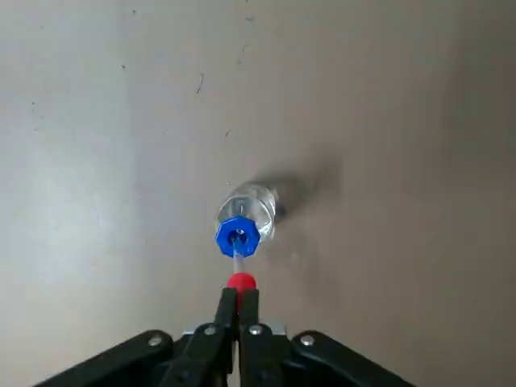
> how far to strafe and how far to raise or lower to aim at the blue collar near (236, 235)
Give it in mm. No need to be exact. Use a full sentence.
In the wrist camera view, aligning the jaws with the blue collar near (236, 235) takes a move of 11 mm to the left and 8 mm up.
